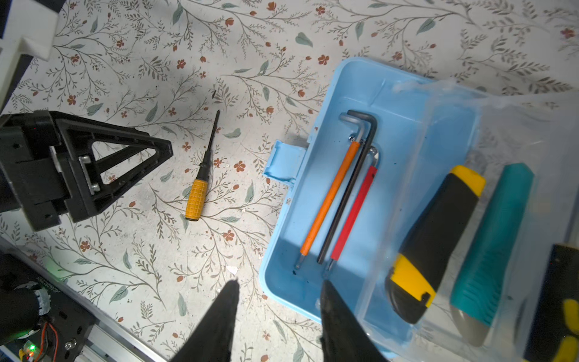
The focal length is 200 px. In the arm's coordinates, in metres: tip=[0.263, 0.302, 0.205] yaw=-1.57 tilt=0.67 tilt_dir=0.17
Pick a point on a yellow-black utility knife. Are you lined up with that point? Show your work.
Yellow-black utility knife: pixel (435, 241)
Going straight down, the gripper lands at: (294, 243)
Gap right in the picture: about 0.130 m
Gap up in the picture: about 0.012 m
Picture right, in the arm's axes = (cos(yaw), sin(yaw)) = (cos(-1.57), sin(-1.57)) = (0.001, -1.000)
Picture up, in the arm's axes = (-sin(yaw), cos(yaw)) = (1.000, 0.001)
Move = gap right * picture right + gap up * picture up = 0.130 * (0.001, -1.000) + 0.012 * (1.000, 0.001) = (0.012, -0.130) m
Goal = tip + move = (0.263, 0.302) + (0.012, -0.130) = (0.275, 0.172) m
Length of the move = sqrt(0.012^2 + (-0.130)^2) = 0.131 m
Lined up (within 0.02 m)? 0.131 >= 0.02, so no
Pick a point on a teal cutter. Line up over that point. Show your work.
Teal cutter: pixel (491, 238)
Going straight down, the gripper lands at: (294, 243)
Gap right in the picture: about 0.178 m
Gap up in the picture: about 0.015 m
Picture right, in the arm's axes = (cos(yaw), sin(yaw)) = (cos(-1.57), sin(-1.57)) = (0.001, -1.000)
Picture up, in the arm's axes = (-sin(yaw), cos(yaw)) = (1.000, 0.001)
Move = gap right * picture right + gap up * picture up = 0.178 * (0.001, -1.000) + 0.015 * (1.000, 0.001) = (0.015, -0.178) m
Goal = tip + move = (0.263, 0.302) + (0.015, -0.178) = (0.278, 0.124) m
Length of the move = sqrt(0.015^2 + (-0.178)^2) = 0.179 m
Lined up already (within 0.02 m)? 0.179 >= 0.02, so no
